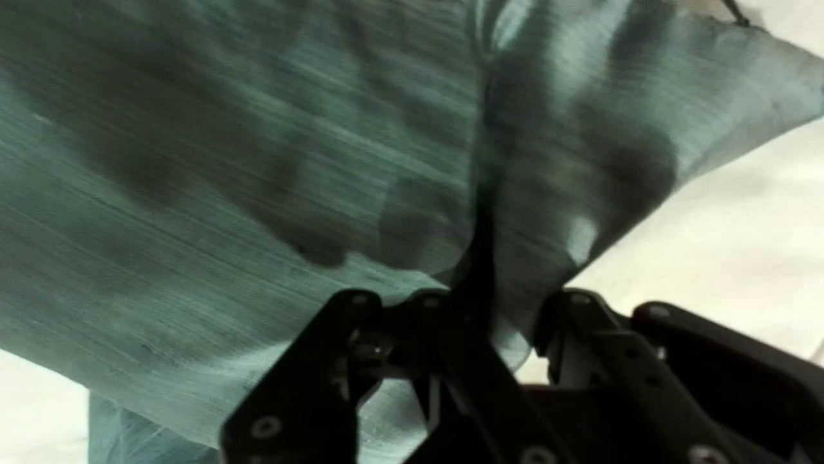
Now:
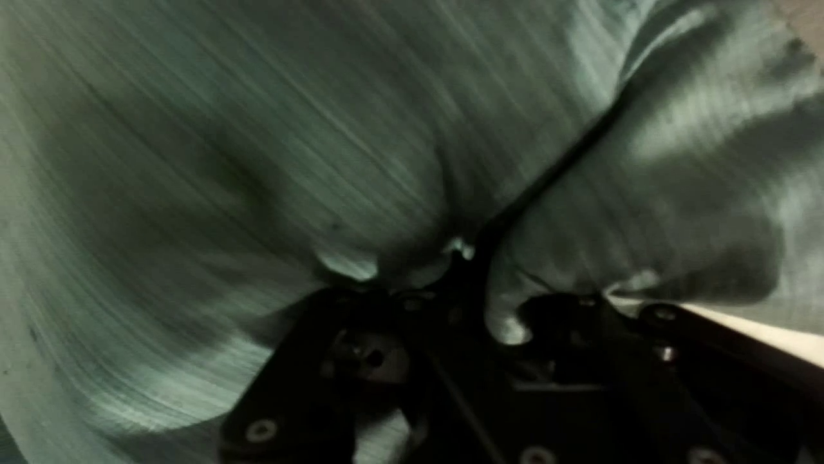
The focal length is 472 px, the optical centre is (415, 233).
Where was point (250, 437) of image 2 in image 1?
on the gripper
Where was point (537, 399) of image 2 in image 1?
on the gripper
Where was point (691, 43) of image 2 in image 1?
out of view
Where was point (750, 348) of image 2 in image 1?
on the gripper
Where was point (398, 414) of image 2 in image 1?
on the gripper
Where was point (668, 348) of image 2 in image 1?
on the gripper
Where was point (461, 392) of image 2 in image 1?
on the gripper
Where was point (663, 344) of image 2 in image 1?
on the gripper
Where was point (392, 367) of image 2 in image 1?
on the gripper
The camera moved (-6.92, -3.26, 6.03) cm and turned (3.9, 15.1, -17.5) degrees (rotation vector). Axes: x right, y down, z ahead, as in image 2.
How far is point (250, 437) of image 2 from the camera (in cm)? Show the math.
Match in image 1: it moves with the camera, so can't triangulate
Depth ~ 8.1 cm
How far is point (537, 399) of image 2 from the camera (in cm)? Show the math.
Match in image 1: it moves with the camera, so can't triangulate
Depth ~ 8.1 cm
